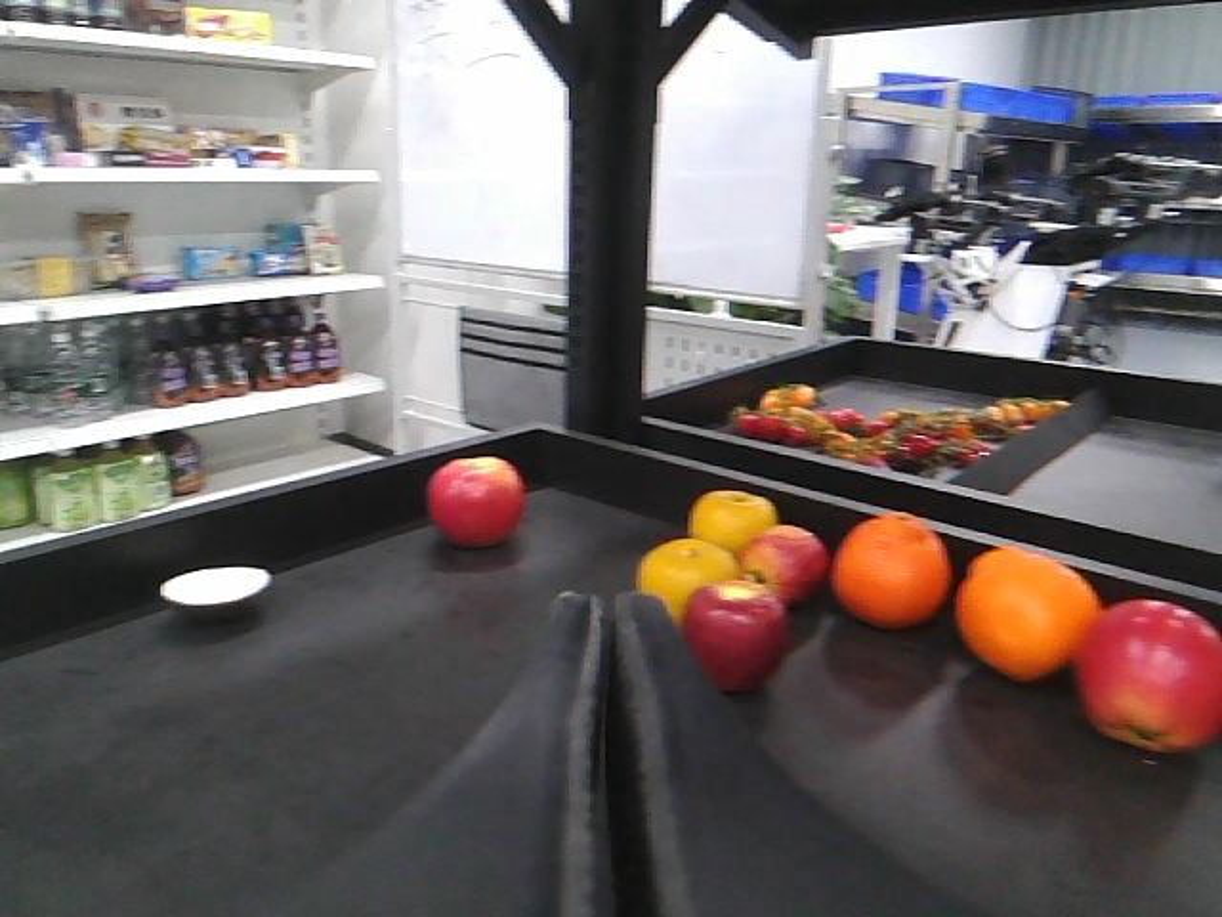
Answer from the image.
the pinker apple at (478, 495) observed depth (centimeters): 90
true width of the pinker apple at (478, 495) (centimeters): 9
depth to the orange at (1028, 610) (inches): 27
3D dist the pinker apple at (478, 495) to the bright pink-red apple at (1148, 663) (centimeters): 56
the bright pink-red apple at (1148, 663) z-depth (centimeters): 60
